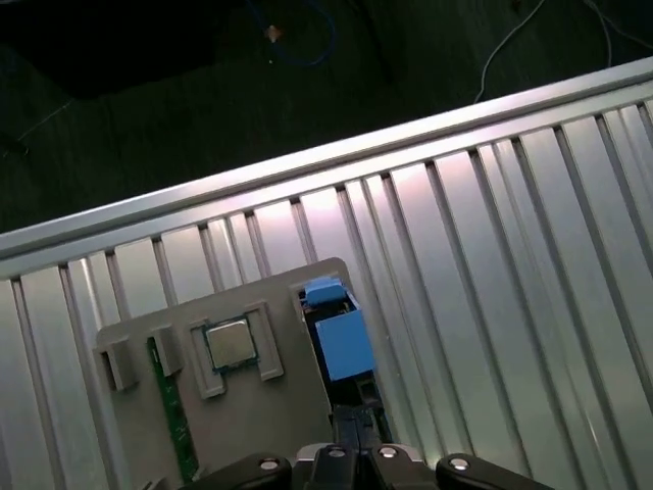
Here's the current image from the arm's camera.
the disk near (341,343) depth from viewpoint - 17.1 centimeters
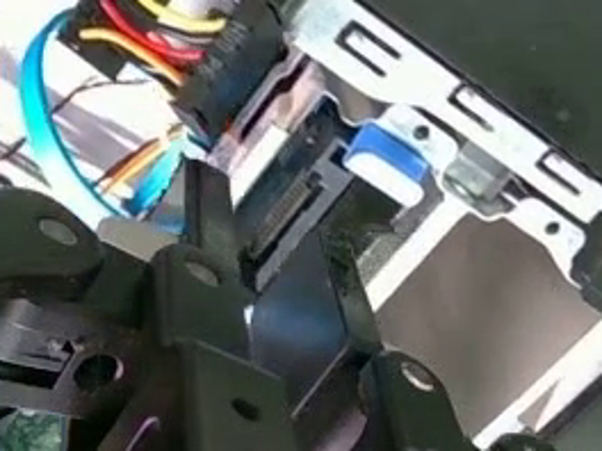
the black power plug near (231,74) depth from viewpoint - 15.6 centimeters
